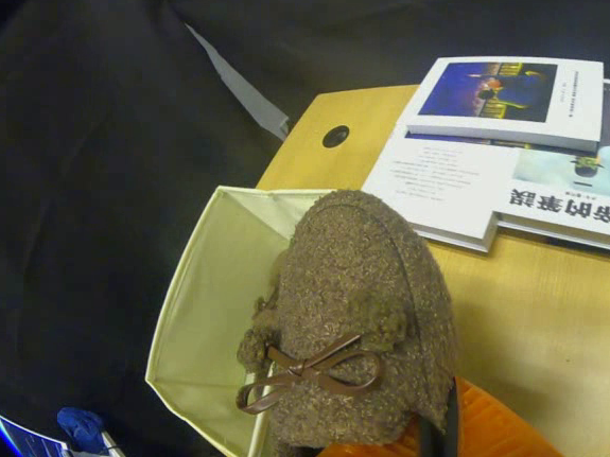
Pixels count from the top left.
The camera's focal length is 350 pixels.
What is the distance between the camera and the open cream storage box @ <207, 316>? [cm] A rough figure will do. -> The camera is 40 cm from the open cream storage box @ <207, 316>.
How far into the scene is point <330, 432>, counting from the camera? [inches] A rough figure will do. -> It's about 4 in away.
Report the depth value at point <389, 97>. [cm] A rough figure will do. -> Approximately 62 cm.
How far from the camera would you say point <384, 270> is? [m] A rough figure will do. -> About 0.12 m from the camera.
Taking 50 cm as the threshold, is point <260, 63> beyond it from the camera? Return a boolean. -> true
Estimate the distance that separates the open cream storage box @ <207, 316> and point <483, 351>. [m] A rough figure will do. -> ~0.32 m
